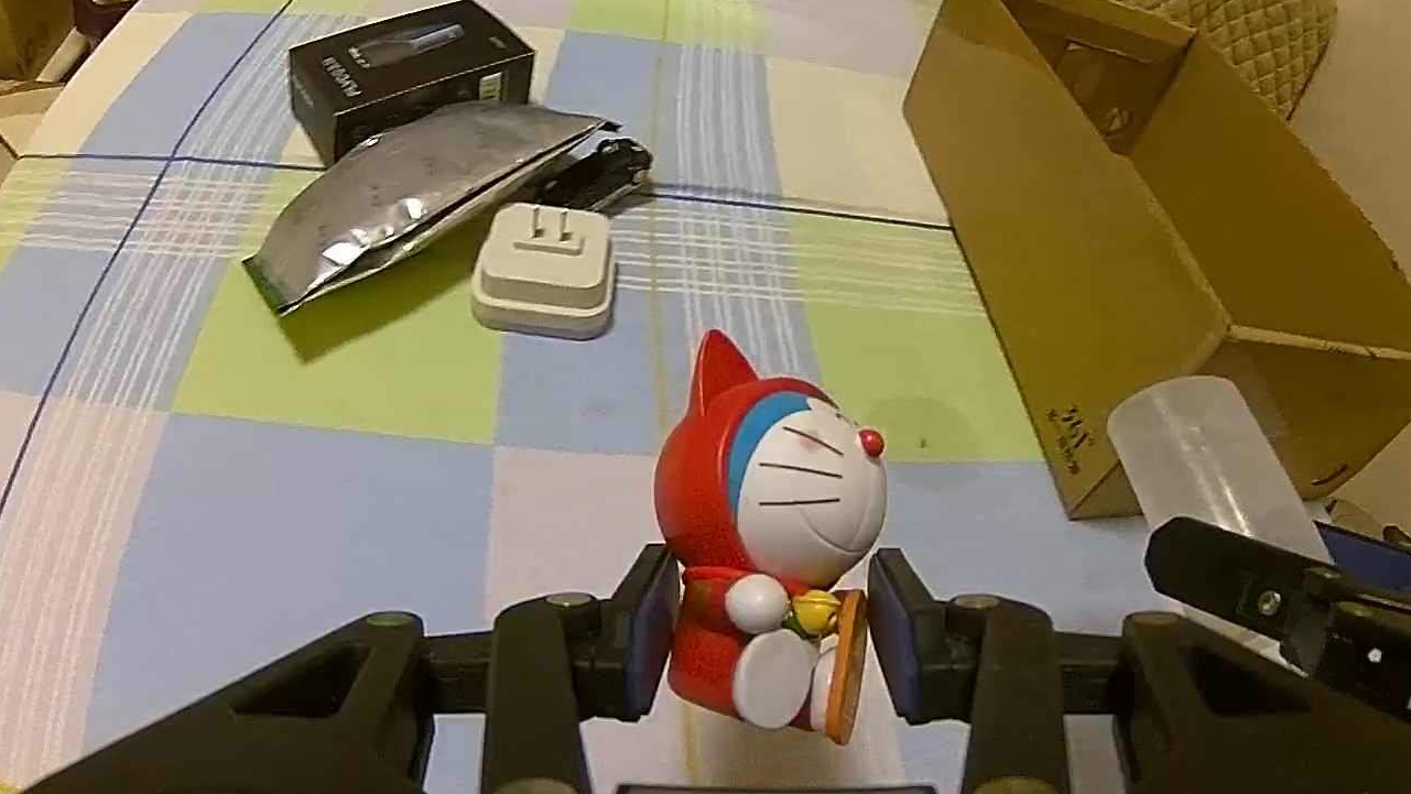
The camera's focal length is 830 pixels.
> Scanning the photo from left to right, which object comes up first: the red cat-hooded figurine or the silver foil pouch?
The silver foil pouch.
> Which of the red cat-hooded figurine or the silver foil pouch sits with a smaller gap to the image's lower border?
The red cat-hooded figurine.
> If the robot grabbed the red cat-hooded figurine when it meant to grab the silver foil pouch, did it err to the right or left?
Right.
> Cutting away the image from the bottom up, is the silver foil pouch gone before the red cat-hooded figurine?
No.
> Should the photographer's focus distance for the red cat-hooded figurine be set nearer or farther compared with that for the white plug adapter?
Nearer.
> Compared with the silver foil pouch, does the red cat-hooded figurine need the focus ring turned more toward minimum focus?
Yes.
